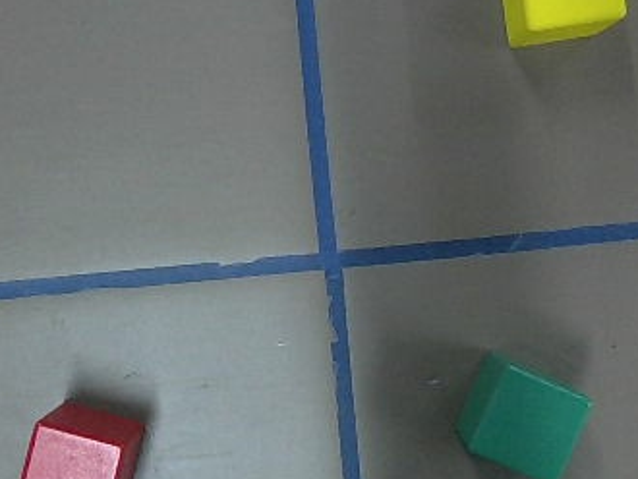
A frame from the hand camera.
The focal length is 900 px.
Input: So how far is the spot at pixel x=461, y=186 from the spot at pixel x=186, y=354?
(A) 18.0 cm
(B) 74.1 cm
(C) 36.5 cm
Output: (A) 18.0 cm
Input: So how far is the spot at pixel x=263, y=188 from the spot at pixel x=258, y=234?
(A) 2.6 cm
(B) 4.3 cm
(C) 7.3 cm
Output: (A) 2.6 cm
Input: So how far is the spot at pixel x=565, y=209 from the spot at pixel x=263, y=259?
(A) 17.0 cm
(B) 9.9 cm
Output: (A) 17.0 cm
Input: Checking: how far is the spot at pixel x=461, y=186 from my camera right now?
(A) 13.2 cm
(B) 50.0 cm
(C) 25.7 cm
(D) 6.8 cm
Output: (B) 50.0 cm
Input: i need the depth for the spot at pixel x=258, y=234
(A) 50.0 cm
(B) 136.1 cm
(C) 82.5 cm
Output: (A) 50.0 cm
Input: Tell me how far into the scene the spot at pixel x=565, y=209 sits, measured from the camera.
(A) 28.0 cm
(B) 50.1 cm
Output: (B) 50.1 cm
